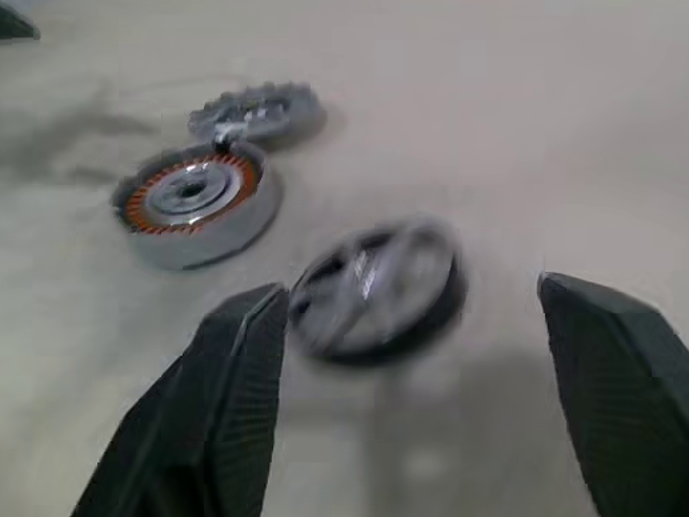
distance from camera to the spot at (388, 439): 0.19 m.
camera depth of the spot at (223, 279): 0.29 m.
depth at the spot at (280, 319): 0.10 m.
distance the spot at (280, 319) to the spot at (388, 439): 0.12 m.
